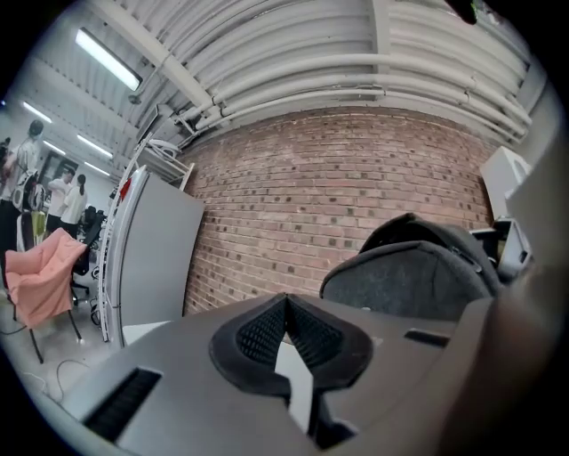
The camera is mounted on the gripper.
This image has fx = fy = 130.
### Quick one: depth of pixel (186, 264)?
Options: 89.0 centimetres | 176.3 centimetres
89.0 centimetres

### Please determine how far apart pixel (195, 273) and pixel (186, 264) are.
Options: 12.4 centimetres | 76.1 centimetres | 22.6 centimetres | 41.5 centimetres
12.4 centimetres

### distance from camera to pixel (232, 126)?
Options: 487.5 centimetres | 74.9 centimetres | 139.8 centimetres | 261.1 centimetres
139.8 centimetres

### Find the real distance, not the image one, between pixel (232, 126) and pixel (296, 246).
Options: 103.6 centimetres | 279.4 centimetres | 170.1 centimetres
170.1 centimetres

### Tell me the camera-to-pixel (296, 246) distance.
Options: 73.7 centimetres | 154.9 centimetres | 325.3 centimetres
73.7 centimetres

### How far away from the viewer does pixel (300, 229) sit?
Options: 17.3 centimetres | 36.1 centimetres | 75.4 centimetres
75.4 centimetres

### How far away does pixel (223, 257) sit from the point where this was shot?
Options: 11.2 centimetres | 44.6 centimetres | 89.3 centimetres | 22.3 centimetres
89.3 centimetres

